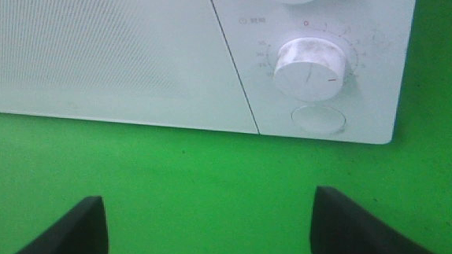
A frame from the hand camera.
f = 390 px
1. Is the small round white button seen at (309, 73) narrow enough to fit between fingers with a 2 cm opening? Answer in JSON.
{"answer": false}
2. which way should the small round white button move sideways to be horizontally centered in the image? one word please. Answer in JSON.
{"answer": "left"}
